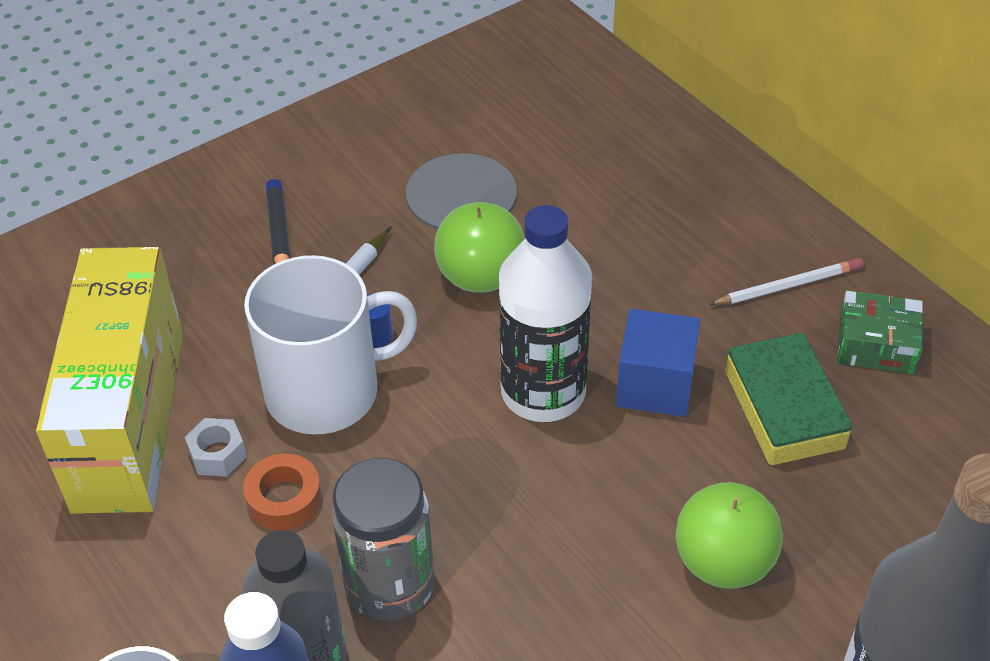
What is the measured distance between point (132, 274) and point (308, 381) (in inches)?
6.22

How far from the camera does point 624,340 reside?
108.1 cm

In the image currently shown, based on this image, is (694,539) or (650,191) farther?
(650,191)

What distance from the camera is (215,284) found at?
120.1cm

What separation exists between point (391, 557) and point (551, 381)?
0.209m

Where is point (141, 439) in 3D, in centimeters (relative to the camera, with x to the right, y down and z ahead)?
(-25.2, 7.8, 102.0)

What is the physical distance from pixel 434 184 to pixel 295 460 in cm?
32.7

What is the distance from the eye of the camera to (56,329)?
1171 millimetres

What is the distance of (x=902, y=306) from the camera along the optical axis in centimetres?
113.1

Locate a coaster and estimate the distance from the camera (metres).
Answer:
[458, 186], 1.271 metres

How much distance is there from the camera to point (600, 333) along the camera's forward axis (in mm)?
1159

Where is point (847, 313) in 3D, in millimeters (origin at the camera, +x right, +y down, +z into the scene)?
(278, -13, 1127)

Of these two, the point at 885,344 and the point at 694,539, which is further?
the point at 885,344

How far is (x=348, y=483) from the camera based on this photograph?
926 millimetres

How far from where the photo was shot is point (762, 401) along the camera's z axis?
1.073m

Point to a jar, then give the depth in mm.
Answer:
(384, 539), 910 mm

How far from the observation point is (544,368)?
1051 millimetres

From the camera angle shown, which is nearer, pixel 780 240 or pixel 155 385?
pixel 155 385

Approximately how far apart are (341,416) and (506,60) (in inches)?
18.43
